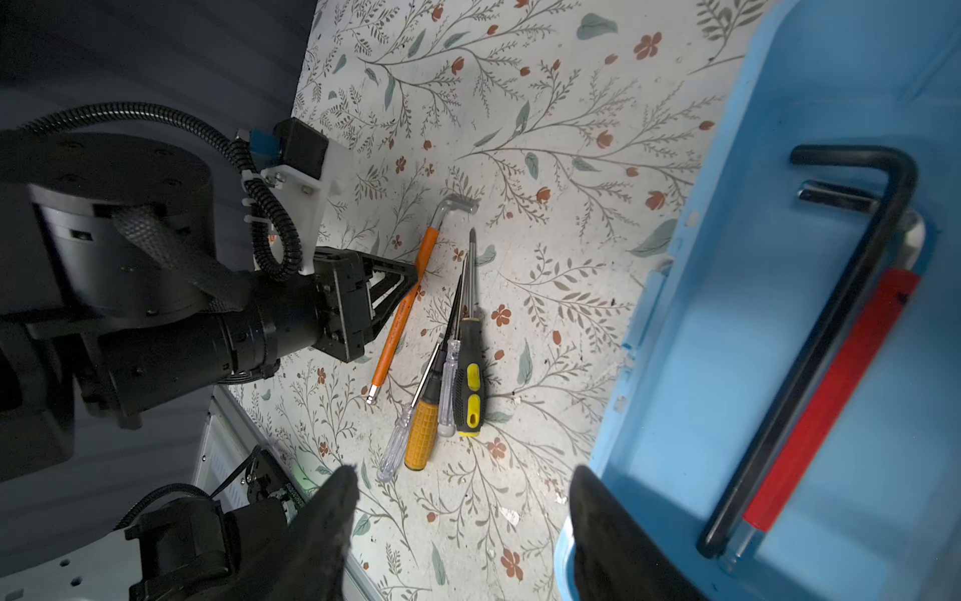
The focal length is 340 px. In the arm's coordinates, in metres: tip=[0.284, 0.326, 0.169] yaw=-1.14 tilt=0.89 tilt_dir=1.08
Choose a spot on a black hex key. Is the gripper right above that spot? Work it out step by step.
Black hex key: pixel (852, 154)
Spot straight below the gripper: (603, 416)
Error right in the picture ≈ 0.124 m
Error up in the picture ≈ 0.120 m
Picture right, in the arm's axes = (cos(yaw), sin(yaw)) = (cos(-1.14), sin(-1.14)) = (0.418, -0.909)
Picture up, in the arm's axes = (-sin(yaw), cos(yaw)) = (0.909, 0.418)
Move = error right × picture right + error up × picture up = 0.124 × (0.418, -0.909) + 0.120 × (0.909, 0.418) = (0.161, -0.063) m
Target = tip + move = (0.284, 0.326) + (0.161, -0.063) = (0.445, 0.263) m
Length of the move = √(0.161² + (-0.063)²) = 0.173 m
Lined up (within 0.02 m)? 0.173 ≥ 0.02, so no
